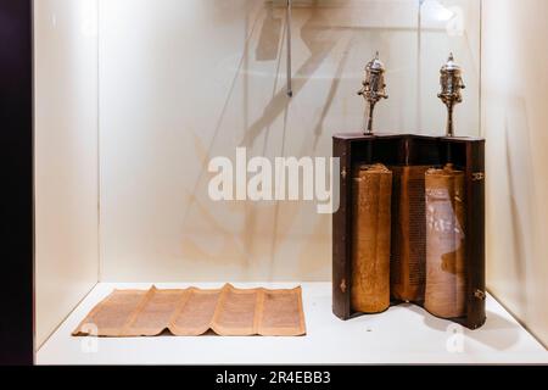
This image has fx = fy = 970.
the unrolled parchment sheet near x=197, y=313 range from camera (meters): 3.17
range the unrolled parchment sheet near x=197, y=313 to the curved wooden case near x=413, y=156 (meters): 0.89
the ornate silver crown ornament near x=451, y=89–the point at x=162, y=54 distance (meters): 1.02
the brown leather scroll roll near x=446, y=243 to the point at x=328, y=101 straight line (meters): 0.70
